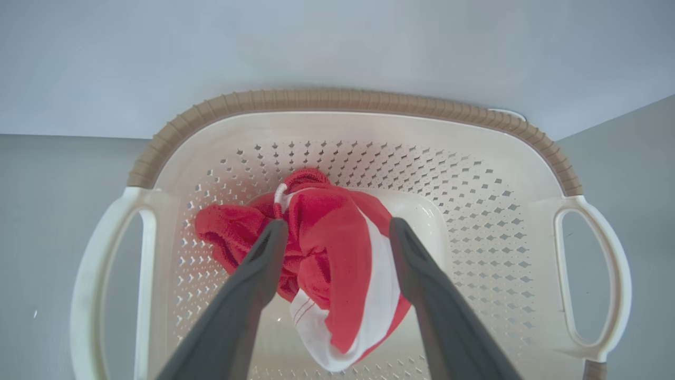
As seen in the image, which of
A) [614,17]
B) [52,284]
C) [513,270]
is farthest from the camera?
[52,284]

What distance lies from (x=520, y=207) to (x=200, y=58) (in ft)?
0.784

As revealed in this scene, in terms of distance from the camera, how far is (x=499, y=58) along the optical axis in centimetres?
16.7

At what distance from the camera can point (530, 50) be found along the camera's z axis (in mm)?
160

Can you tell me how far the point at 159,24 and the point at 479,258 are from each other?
0.267 meters

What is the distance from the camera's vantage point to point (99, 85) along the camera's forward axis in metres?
0.180

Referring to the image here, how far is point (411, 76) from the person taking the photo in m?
0.185

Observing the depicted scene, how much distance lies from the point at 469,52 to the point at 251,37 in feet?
0.444

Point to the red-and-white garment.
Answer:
[338,275]

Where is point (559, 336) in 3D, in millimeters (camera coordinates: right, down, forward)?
(138, 83, 154)

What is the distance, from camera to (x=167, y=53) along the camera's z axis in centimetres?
15.3

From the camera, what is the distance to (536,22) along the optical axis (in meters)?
0.138

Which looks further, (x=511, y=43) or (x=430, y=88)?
(x=430, y=88)

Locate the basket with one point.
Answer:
(338, 99)

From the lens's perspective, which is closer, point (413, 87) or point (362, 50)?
point (362, 50)

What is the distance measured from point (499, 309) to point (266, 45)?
0.244 metres

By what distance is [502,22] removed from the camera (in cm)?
13.8

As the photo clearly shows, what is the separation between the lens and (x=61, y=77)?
168mm

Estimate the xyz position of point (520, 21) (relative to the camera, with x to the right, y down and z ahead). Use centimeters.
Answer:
(10.2, -10.3, 13.7)
